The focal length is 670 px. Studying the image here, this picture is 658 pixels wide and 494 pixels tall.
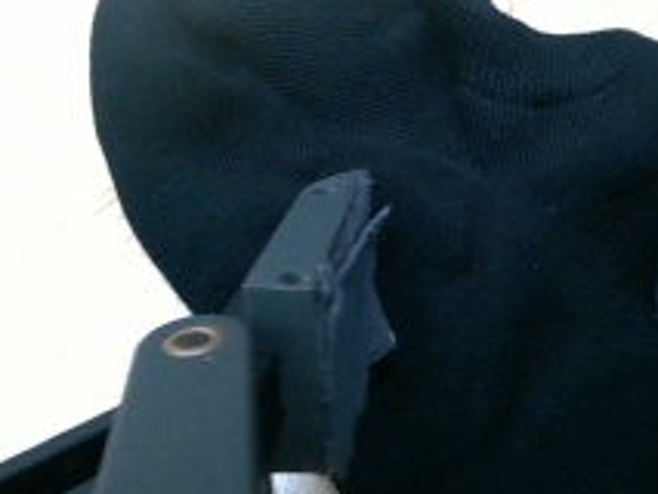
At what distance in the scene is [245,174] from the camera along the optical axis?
4.10 inches

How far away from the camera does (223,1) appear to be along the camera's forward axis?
0.12 metres

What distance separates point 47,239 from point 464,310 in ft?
0.24

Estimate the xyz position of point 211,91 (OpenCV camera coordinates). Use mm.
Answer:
(-18, -25, 113)

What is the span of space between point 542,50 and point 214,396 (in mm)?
71

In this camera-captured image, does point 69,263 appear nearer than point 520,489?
No

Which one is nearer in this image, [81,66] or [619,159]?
[619,159]

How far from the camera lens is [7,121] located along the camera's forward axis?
0.13 meters

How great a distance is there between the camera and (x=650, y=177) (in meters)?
0.09

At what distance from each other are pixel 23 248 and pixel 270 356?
0.234ft

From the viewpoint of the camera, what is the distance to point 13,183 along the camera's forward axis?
12.9 centimetres

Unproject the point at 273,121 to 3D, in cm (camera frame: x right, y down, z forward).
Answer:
(-0.8, -1.9, 10.6)

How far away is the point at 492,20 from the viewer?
0.10 m

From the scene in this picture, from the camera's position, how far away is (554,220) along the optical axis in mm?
93

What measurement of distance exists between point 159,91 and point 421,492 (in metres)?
0.08

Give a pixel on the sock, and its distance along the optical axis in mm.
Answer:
[307, 47], 118 mm

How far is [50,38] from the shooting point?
136mm

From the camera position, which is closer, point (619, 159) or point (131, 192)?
point (619, 159)
